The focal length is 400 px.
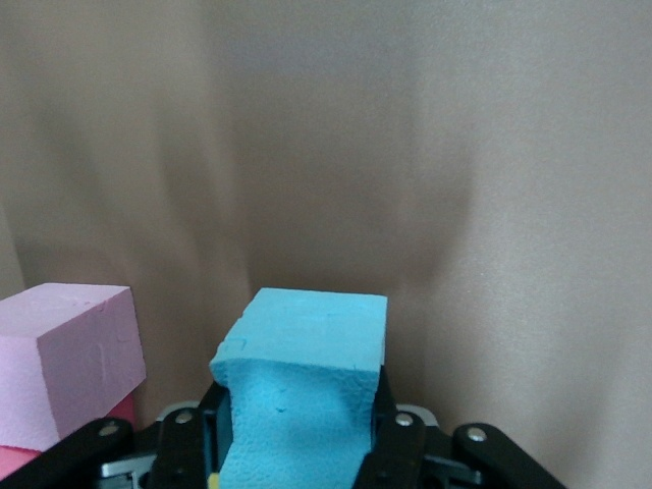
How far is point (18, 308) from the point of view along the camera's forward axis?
0.20m

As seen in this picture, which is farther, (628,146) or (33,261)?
(33,261)

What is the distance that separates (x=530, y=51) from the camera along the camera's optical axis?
0.503ft

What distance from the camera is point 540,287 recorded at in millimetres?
177

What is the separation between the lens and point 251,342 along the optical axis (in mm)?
133

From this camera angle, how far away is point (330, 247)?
0.630ft

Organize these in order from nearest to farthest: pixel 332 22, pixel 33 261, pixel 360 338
pixel 360 338 < pixel 332 22 < pixel 33 261

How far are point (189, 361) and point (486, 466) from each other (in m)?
0.18

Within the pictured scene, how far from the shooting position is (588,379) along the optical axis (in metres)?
0.18

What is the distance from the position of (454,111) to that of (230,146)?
0.337ft

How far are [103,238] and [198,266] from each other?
5.8cm

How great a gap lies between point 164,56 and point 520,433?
0.831ft

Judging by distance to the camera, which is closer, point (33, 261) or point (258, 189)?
point (258, 189)

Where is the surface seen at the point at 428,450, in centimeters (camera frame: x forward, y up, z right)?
(10.8, -5.6, 2.7)

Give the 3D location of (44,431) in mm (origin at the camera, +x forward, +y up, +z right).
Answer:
(178, -83, -130)

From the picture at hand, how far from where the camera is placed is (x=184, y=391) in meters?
0.24

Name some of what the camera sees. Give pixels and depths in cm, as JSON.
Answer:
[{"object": "light blue block", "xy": [306, 387], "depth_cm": 12.5}]

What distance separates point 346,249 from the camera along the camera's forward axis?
0.19 metres
